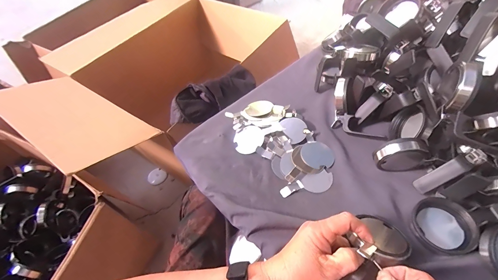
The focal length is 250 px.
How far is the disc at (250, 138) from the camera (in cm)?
45.4
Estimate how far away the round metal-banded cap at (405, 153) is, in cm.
37.2
